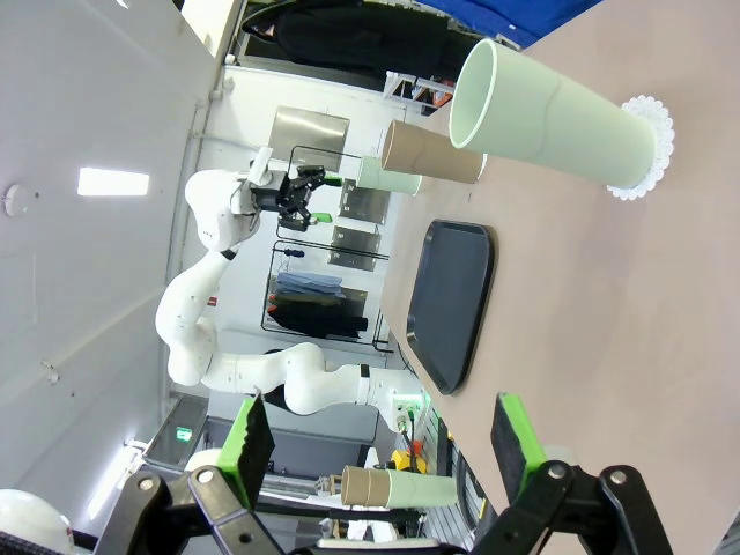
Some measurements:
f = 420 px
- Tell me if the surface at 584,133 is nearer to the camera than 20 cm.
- no
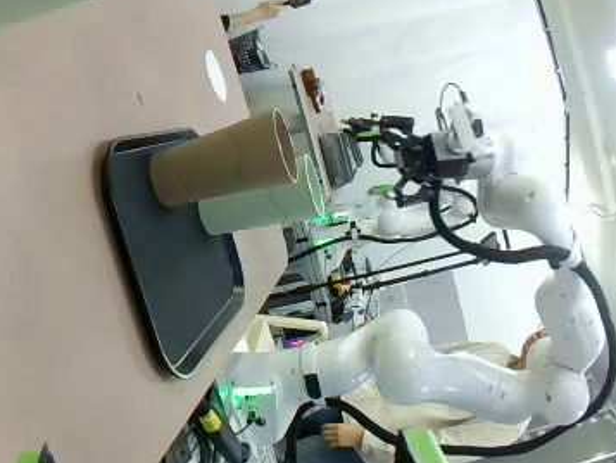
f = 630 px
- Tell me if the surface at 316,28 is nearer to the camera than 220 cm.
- no
